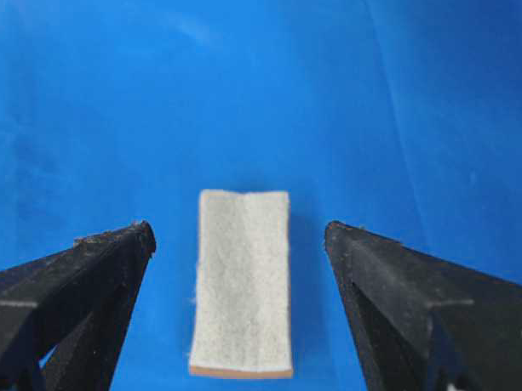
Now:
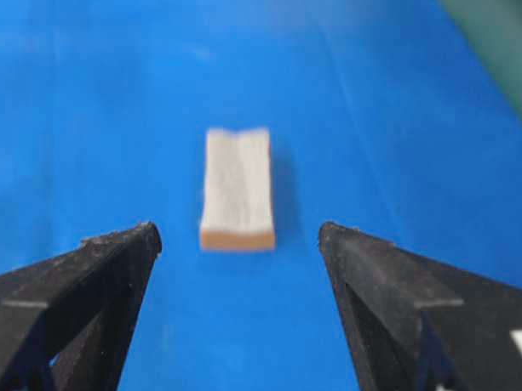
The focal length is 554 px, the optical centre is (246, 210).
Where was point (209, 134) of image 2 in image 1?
[204, 194]
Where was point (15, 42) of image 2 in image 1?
out of view
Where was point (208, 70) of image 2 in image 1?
[204, 67]
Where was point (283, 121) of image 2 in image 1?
[307, 159]
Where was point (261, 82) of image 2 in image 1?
[277, 90]
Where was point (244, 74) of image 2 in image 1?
[255, 76]
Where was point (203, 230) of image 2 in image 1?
[191, 361]
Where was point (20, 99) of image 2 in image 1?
out of view
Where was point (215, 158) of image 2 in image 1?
[210, 235]
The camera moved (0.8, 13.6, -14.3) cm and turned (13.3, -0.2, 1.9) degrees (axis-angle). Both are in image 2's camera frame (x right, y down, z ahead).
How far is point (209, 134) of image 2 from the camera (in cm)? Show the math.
In image 1: (204, 194)
Lens distortion: small
Corrected for the turn = (204, 194) rotated by (-13.3, 0.2, -1.9) degrees = (207, 326)
Disparity in y = 326 - 134 = 192 px
Pixels from centre = 326 - 210 = 116 px
Depth = (focal length · move down - pixels from centre · move ahead) / disparity = (554 · 13.6 - 116 · (-14.3)) / 192 = (7534.4 - (-1658.8)) / 192 = 9193.2 / 192 = 47.9 cm
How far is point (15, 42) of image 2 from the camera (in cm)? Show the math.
In image 1: out of view, so can't triangulate
Estimated depth ≈ 59.1 cm
